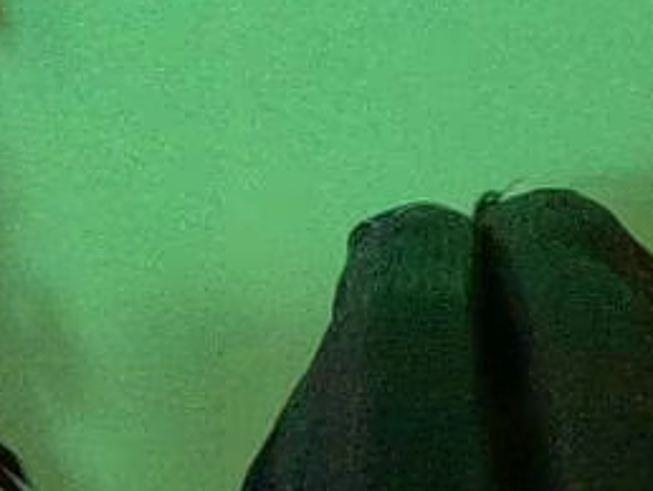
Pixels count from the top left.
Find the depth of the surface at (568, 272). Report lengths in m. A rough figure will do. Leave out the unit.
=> 0.08
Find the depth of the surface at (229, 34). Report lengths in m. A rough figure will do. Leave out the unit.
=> 0.17
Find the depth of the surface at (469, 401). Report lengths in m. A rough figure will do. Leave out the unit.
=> 0.07
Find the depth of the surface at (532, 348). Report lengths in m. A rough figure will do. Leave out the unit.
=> 0.07
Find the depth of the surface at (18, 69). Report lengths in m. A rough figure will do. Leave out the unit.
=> 0.22
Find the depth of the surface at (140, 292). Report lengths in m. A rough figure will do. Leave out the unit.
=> 0.24
